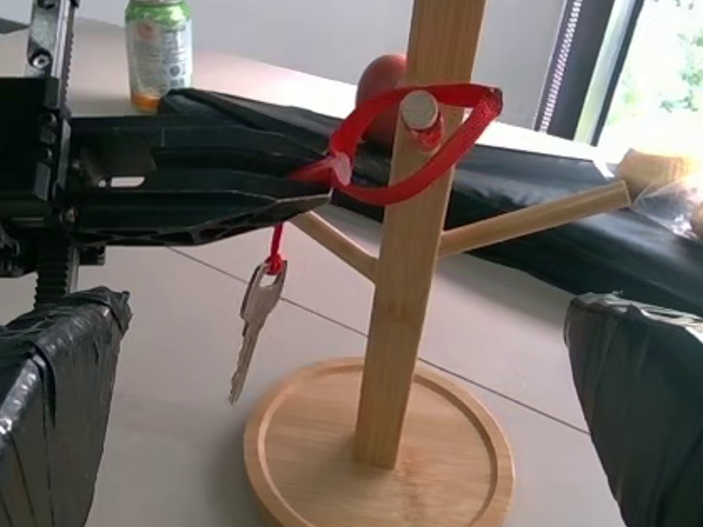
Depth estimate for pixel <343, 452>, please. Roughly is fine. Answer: 30 centimeters.
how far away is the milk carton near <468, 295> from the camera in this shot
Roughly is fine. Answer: Milk carton not found.
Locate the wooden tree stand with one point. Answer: <418, 219>
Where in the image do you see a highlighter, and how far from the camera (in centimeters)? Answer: Not found.
